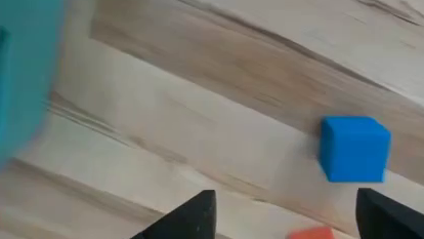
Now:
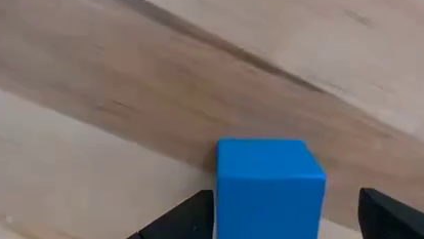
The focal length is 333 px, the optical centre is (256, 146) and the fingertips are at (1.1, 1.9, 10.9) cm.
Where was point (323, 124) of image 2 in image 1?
[385, 108]
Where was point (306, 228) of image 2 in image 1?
[378, 164]
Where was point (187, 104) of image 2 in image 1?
[305, 95]
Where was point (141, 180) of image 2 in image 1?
[275, 141]
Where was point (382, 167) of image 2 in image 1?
[422, 134]
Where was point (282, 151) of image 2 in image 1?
[363, 122]
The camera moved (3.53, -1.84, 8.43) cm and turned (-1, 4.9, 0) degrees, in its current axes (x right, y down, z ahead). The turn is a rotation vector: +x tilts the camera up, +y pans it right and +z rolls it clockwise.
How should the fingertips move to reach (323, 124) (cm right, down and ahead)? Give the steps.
In image 1: (385, 108)
Lens distortion: small
With the camera's turn undone = (385, 108) rotated by (1, -4.9, 0) degrees = (353, 103)
Disparity in x = 353 - 323 = 30 px
Pixels from centre = 353 - 256 = 97 px
Depth = (focal length * move right - pixels from centre * move ahead) / disparity = (333 * 3.53 - 97 * 8.43) / 30 = (1175.49 - 817.71) / 30 = 357.78 / 30 = 11.9 cm
Right of the camera = (x - centre x) * depth / focal length = (323 - 256) * 11.9 / 333 = 2.4 cm
Down from the camera = (y - centre y) * depth / focal length = (124 - 146) * 11.9 / 333 = -0.8 cm
From the fingertips = (right, down, depth) - fingertips = (2.4, -0.8, 11.9) - (1.1, 1.9, 10.9) = (1.3, -2.7, 1.0) cm
Would the fingertips close on that exact spot? no
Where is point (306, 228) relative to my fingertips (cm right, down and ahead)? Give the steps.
In image 1: (378, 164)
Lens distortion: small
With the camera's turn undone = (378, 164) rotated by (1, -4.9, 0) degrees = (347, 158)
Disparity in y = 158 - 228 = -70 px
Pixels from centre = 158 - 146 = 12 px
Depth = (focal length * move down - pixels from centre * move ahead) / disparity = (333 * (-1.84) - 12 * 8.43) / (-70) = (-612.72 - 101.16) / (-70) = -713.88 / (-70) = 10.2 cm
Right of the camera = (x - centre x) * depth / focal length = (306 - 256) * 10.2 / 333 = 1.5 cm
Down from the camera = (y - centre y) * depth / focal length = (228 - 146) * 10.2 / 333 = 2.5 cm
From the fingertips = (right, down, depth) - fingertips = (1.5, 2.5, 10.2) - (1.1, 1.9, 10.9) = (0.4, 0.6, -0.7) cm
Would the fingertips close on that exact spot? yes
